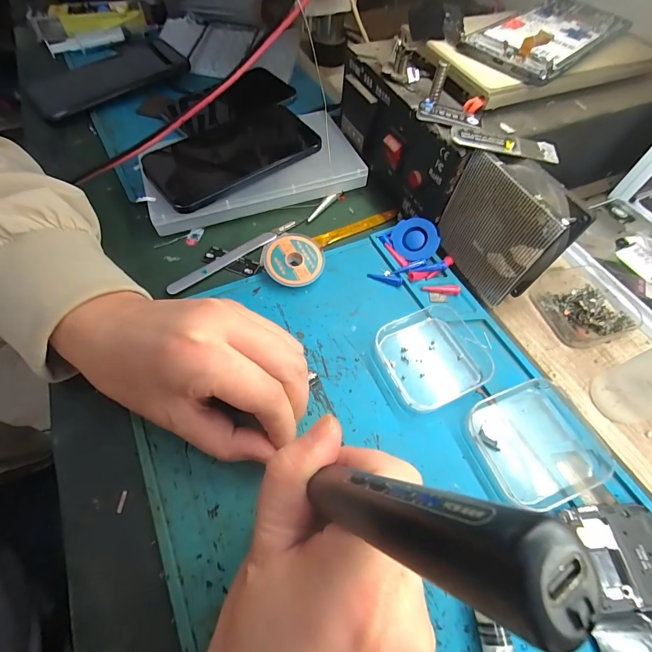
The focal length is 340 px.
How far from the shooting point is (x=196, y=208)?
271mm

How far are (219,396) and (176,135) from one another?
0.381 m

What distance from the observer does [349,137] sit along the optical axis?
324 millimetres

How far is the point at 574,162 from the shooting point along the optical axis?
29.8 cm

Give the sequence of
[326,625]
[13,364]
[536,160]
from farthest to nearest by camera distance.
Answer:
[13,364], [536,160], [326,625]

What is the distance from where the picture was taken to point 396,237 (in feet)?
0.933

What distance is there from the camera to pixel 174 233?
284 millimetres

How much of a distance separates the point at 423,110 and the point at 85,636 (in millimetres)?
347

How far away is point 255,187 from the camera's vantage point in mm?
290

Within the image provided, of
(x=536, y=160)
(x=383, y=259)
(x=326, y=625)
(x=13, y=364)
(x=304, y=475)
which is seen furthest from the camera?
(x=13, y=364)

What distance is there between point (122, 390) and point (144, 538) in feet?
0.256

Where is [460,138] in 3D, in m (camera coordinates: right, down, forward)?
(0.085, -0.118, 0.216)

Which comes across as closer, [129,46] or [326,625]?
[326,625]

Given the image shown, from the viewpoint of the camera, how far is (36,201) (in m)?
0.211

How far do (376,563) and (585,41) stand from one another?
368 mm

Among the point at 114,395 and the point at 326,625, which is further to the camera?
the point at 114,395

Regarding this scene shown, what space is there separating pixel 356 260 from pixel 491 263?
10.2 cm

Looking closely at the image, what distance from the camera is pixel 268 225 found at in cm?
30.6

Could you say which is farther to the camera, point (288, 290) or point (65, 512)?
point (288, 290)

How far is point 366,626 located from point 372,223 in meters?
0.276

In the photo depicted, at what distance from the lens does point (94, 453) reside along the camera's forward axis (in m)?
0.200

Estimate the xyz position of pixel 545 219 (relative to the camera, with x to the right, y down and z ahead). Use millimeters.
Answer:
(127, -61, 198)

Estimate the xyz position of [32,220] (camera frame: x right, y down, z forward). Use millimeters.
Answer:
(-178, -64, 208)
